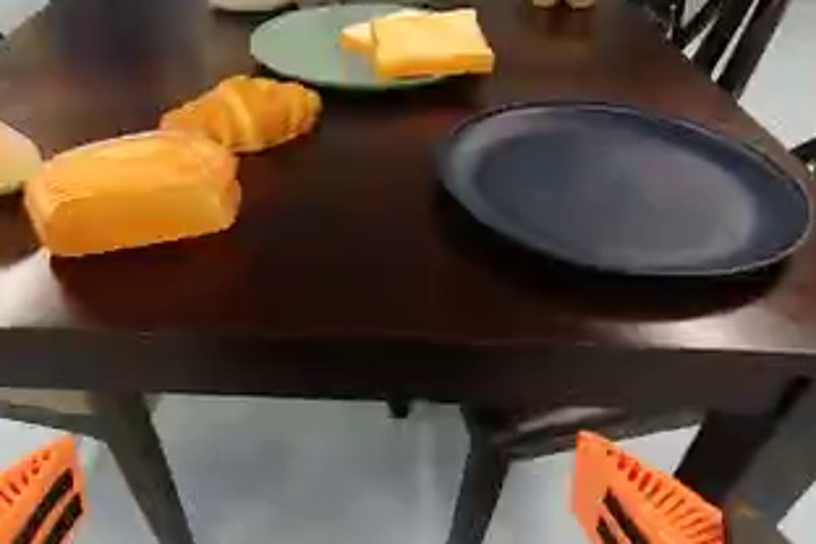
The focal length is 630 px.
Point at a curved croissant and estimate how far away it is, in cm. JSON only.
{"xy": [244, 113], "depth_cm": 49.6}
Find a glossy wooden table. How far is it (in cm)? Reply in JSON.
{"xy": [330, 289], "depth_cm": 37.6}
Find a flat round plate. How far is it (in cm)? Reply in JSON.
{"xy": [626, 189], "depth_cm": 45.8}
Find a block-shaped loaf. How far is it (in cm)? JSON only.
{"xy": [134, 194], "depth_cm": 37.8}
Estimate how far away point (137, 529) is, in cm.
100.1
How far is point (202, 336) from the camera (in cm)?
34.6
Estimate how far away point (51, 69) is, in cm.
65.8
